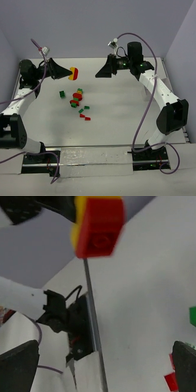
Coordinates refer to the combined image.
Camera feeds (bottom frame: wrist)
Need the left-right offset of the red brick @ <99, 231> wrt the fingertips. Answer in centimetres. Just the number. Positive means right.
-0.7

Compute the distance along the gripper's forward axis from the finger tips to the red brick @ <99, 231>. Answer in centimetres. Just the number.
9.5

